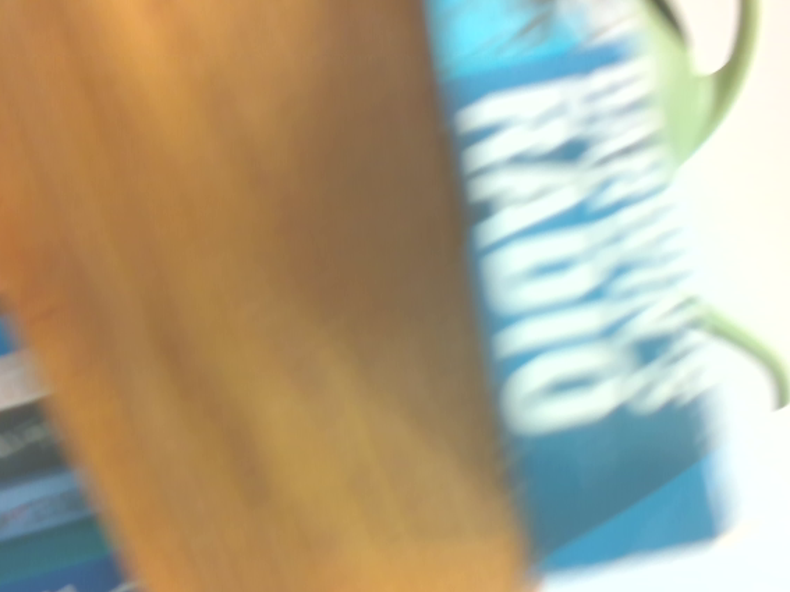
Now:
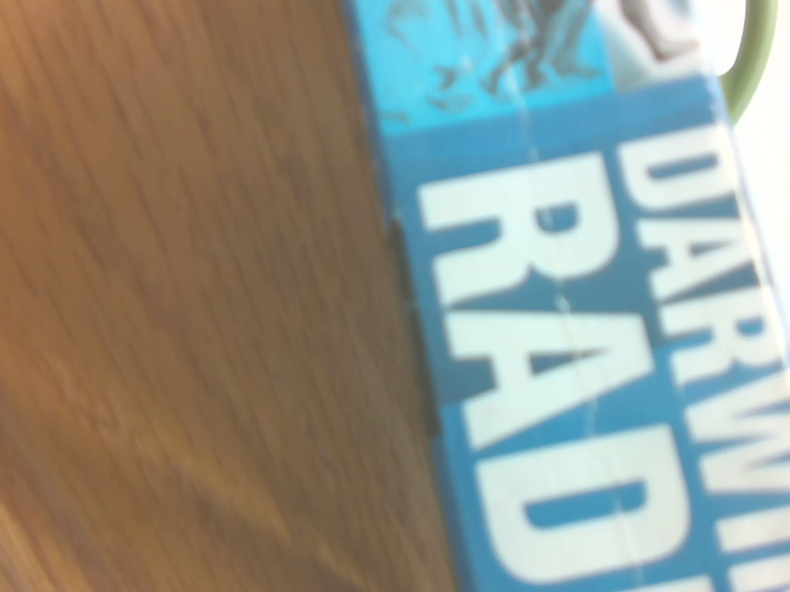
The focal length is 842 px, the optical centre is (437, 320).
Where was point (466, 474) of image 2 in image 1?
[480, 292]
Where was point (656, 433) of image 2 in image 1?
[584, 270]
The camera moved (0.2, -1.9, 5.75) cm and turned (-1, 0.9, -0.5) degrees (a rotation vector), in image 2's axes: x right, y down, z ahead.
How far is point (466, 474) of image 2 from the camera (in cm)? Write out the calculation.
Same point in image 1: (480, 292)
Lens distortion: small
With the camera's turn undone = (480, 292) rotated by (1, -0.9, 0.5) degrees = (467, 278)
Shift in y = 278 - 474 = -196 px
Pixels from centre = 278 - 320 = -42 px
Depth = (focal length · move down - pixels from centre · move ahead) / shift = (842 · (-1.9) - (-42) · 5.75) / (-196) = (-1599.8 - (-241.5)) / (-196) = -1358.3 / (-196) = 6.9 cm
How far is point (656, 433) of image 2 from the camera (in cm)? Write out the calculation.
Same point in image 1: (584, 270)
Lens distortion: small
With the camera's turn undone = (584, 270) rotated by (1, -0.9, 0.5) degrees = (571, 257)
Shift in y = 257 - 433 = -176 px
Pixels from centre = 257 - 320 = -63 px
Depth = (focal length · move down - pixels from centre · move ahead) / shift = (842 · (-1.9) - (-63) · 5.75) / (-176) = (-1599.8 - (-362.25)) / (-176) = -1237.55 / (-176) = 7.0 cm
